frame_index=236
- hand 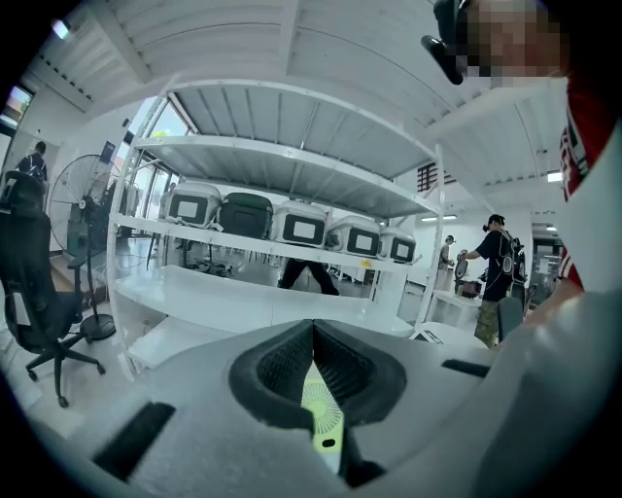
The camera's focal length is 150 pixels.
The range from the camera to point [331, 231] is 928 millimetres.
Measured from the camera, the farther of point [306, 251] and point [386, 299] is point [386, 299].
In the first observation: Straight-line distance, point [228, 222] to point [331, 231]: 611 millimetres.
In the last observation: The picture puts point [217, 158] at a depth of 692 millimetres.
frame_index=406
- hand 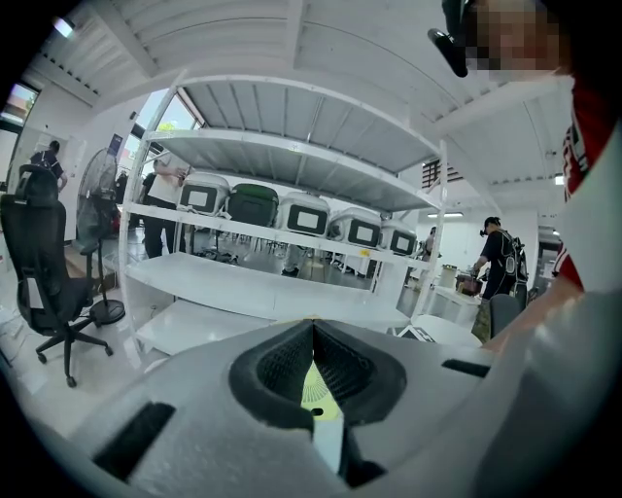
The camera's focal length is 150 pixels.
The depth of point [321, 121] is 866 millimetres.
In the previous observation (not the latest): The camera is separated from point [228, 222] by 724 millimetres.
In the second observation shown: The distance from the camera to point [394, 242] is 911 millimetres.
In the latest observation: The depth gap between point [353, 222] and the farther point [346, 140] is 159 millimetres.
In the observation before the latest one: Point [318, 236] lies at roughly 845 millimetres from the camera.
